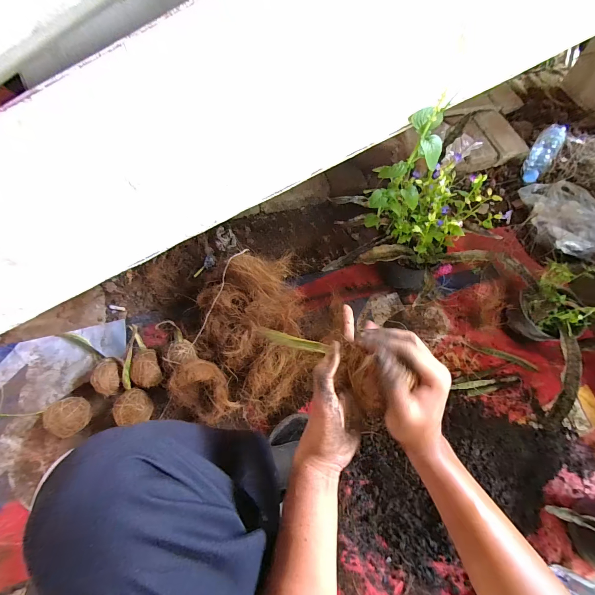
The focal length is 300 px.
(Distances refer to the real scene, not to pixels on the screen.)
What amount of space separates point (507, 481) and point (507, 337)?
0.983 feet

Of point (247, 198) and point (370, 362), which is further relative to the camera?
point (247, 198)

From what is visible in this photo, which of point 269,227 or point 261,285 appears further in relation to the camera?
point 269,227

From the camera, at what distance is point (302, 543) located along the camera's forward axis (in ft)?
0.900

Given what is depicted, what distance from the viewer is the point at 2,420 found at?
2.022 ft

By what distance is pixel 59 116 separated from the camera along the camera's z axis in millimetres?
398

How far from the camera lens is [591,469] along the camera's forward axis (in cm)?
59.2

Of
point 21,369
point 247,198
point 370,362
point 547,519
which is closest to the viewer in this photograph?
point 370,362

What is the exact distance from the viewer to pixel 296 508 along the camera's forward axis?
0.281 meters

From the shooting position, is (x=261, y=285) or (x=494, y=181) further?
(x=494, y=181)

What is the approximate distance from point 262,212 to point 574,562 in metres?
0.991

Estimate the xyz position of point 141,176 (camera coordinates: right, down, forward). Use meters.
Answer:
(-0.239, -0.185, 0.454)

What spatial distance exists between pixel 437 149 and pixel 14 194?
0.646 metres

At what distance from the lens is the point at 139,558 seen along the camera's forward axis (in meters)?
0.235

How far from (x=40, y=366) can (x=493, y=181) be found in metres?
1.307

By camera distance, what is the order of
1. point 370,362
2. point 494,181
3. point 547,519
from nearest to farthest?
point 370,362, point 547,519, point 494,181

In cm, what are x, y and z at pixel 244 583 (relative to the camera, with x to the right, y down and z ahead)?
(-4.8, 25.9, 26.9)

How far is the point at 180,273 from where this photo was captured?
0.773 metres

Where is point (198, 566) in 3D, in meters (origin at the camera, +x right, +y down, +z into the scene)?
(-0.083, 0.227, 0.251)

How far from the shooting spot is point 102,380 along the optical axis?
595mm

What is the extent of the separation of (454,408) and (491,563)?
40.7 cm

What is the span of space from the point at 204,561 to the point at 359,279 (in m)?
0.652

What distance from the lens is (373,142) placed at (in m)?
0.493
